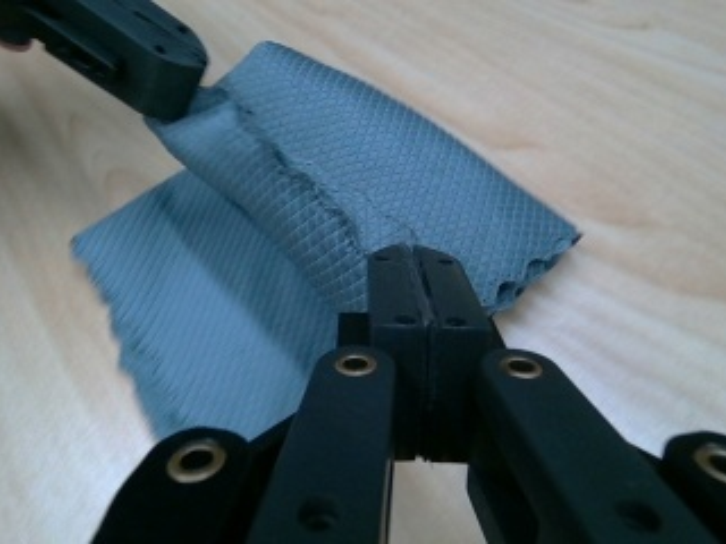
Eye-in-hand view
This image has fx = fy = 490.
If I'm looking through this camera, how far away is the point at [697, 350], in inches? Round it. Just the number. 5
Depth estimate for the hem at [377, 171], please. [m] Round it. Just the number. 0.14
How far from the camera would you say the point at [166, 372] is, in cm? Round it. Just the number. 14
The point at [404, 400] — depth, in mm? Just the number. 76
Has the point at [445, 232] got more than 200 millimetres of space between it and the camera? no
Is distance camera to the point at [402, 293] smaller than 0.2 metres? yes
